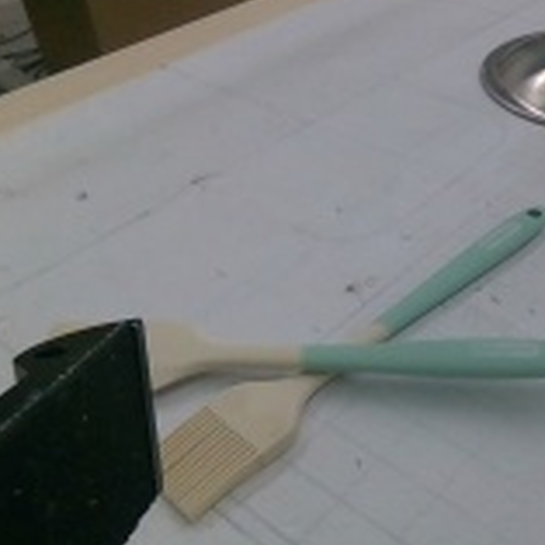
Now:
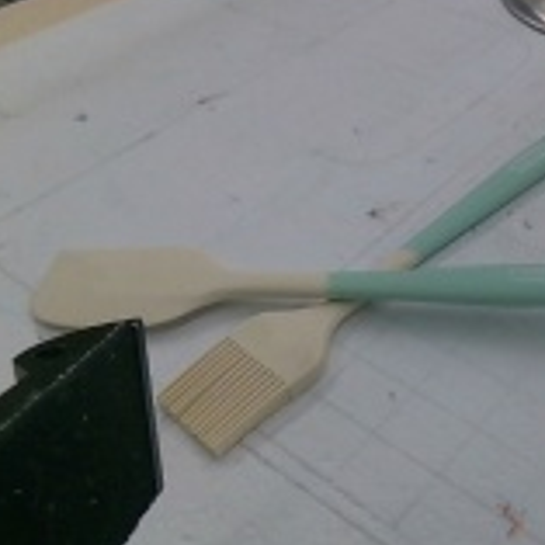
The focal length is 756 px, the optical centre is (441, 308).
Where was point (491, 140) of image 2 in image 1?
[464, 218]
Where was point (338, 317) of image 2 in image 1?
[311, 388]
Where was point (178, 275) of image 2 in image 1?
[164, 347]
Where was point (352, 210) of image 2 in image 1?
[330, 284]
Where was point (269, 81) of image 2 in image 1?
[259, 162]
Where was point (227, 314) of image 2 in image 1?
[208, 384]
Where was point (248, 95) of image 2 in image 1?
[239, 175]
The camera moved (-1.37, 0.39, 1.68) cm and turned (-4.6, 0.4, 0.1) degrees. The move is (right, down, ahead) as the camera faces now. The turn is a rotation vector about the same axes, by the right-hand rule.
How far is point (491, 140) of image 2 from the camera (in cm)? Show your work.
Same point in image 1: (464, 218)
Lens distortion: small
Without the rotation = (464, 218) rotated by (4.6, -0.4, -0.1) degrees = (459, 156)
Disparity in x = 459 − 491 = -32 px
Pixels from centre = 459 − 441 = 18 px
Depth = (focal length × move right − pixels from centre × move ahead) / disparity = (756 × (-1.37) − 18 × 1.68) / (-32) = (-1035.72 − 30.24) / (-32) = -1065.96 / (-32) = 33.3 cm
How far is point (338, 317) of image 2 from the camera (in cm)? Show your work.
Same point in image 1: (311, 388)
Lens distortion: small
Without the rotation = (311, 388) rotated by (4.6, -0.4, -0.1) degrees = (306, 327)
Disparity in x = 306 − 338 = -32 px
Pixels from centre = 306 − 441 = -135 px
Depth = (focal length × move right − pixels from centre × move ahead) / disparity = (756 × (-1.37) − (-135) × 1.68) / (-32) = (-1035.72 − (-226.8)) / (-32) = -808.92 / (-32) = 25.3 cm
